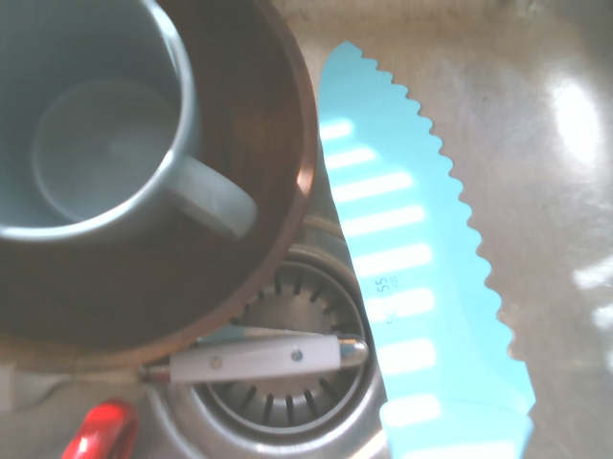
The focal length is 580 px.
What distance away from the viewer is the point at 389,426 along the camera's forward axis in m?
0.27

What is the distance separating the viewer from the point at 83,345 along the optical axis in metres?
0.22

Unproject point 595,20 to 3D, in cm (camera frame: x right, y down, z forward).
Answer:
(14.4, -10.5, 29.2)

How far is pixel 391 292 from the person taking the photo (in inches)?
10.88

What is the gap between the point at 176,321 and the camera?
0.23 meters

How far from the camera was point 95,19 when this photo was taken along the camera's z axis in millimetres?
214

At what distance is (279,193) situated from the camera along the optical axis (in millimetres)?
241

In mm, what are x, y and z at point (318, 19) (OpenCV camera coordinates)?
(6, -107, 296)

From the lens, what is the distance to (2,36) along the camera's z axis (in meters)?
0.22

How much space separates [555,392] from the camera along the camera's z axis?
0.27 metres

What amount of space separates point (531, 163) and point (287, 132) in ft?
0.41

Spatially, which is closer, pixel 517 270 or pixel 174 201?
pixel 174 201

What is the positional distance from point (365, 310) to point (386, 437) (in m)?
0.06

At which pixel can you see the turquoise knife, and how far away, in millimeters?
[402,259], 279 millimeters

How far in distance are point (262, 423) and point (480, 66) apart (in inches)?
8.05

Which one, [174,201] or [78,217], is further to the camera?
[78,217]

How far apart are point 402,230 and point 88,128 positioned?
15.4 centimetres
